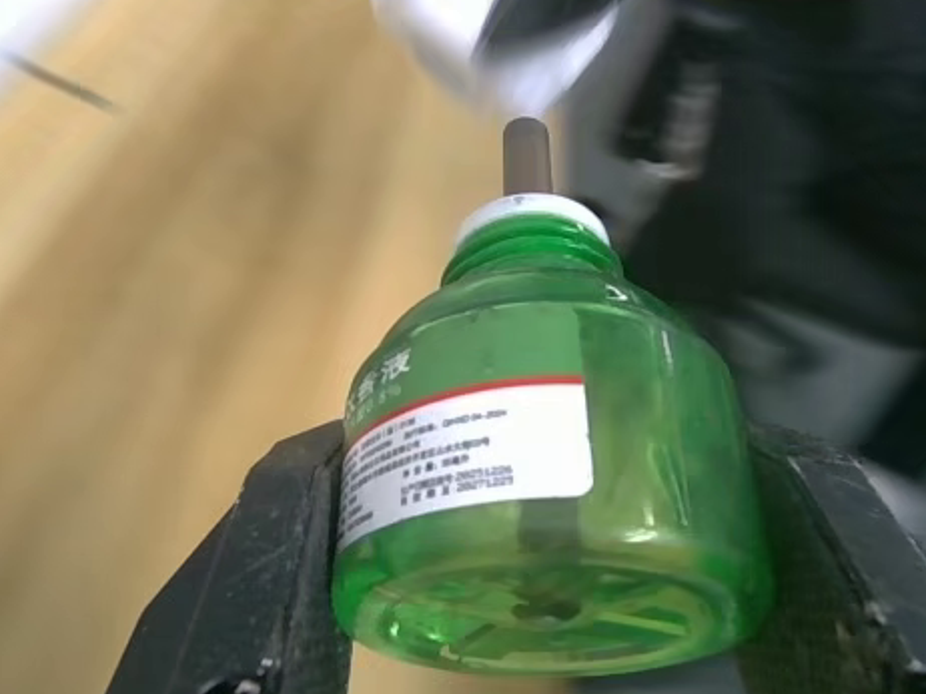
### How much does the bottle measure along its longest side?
2 inches

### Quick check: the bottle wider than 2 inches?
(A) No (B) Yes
(A)

